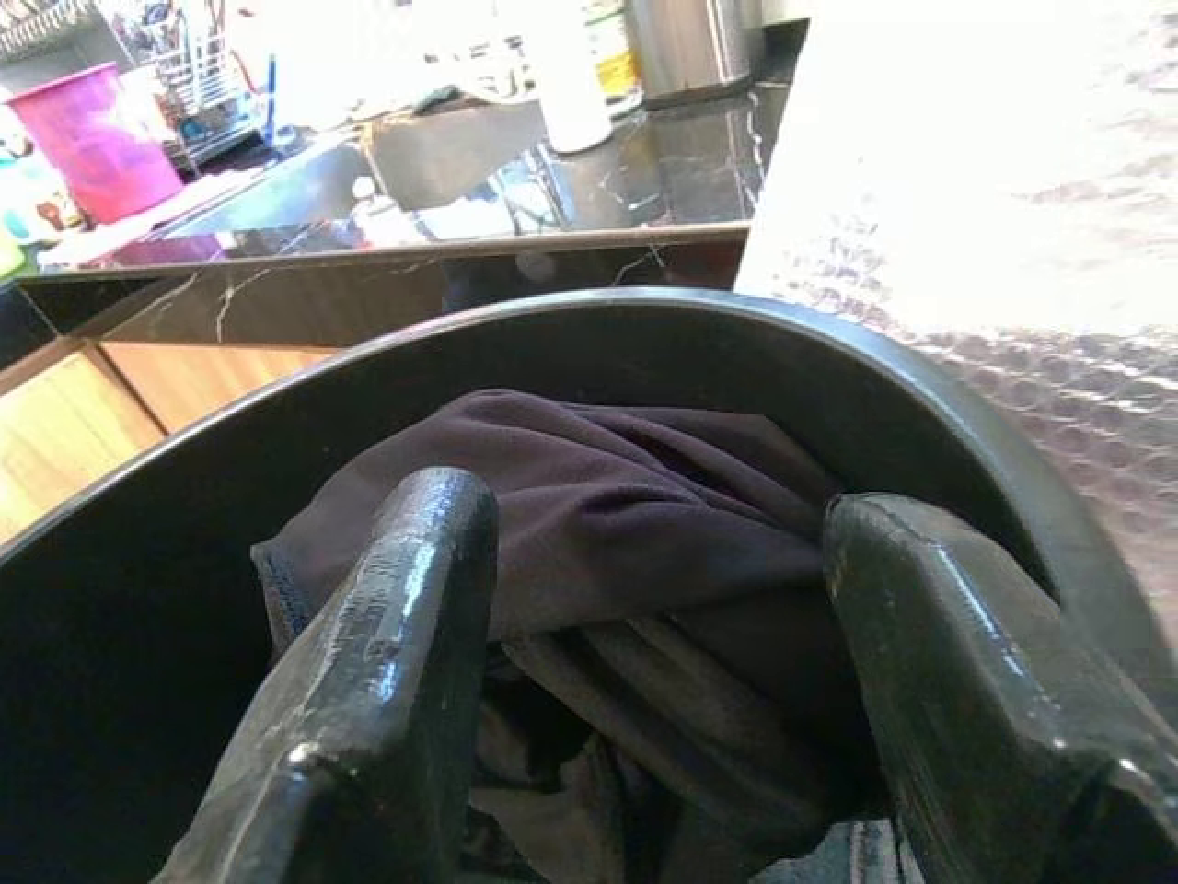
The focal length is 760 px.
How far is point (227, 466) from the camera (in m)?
0.266
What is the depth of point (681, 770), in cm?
15.3
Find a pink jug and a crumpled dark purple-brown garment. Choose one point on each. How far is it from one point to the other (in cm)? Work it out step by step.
Pink jug: pixel (92, 140), depth ≈ 111.0 cm
Crumpled dark purple-brown garment: pixel (608, 535), depth ≈ 15.4 cm
Gap across the image ≈ 88.5 cm
Depth gap = 111.0 − 15.4 = 95.6 cm
Straight-line distance = √(gap across the image² + depth gap²) = √(88.5² + 95.6²) = 130.3 cm
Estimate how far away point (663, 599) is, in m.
0.152
